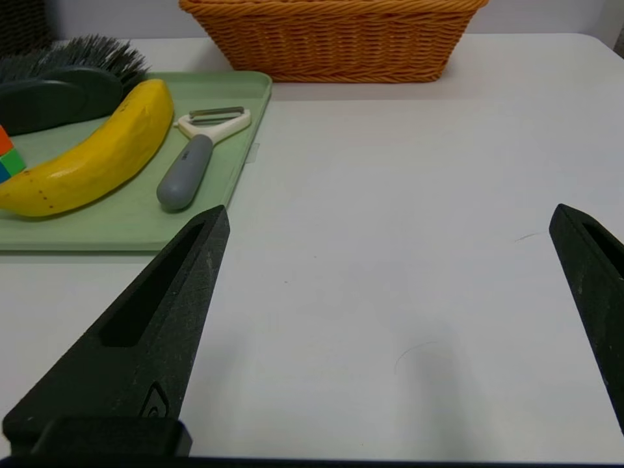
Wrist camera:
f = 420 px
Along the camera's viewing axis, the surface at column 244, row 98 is 0.432 m out.
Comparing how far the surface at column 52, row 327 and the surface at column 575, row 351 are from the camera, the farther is the surface at column 52, row 327.
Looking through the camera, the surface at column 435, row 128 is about 0.364 m away.
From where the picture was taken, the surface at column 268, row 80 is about 0.441 m away.
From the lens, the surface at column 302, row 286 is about 0.242 m away.
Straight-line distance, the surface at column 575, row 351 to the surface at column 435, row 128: 0.228 m.
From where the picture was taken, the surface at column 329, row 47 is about 0.420 m away.
